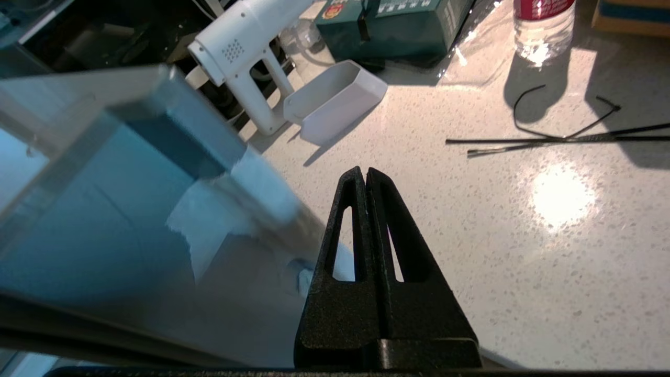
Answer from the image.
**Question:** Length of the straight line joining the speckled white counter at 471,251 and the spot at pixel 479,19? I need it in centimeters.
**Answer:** 39.9

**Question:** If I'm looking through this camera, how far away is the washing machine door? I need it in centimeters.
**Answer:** not in view

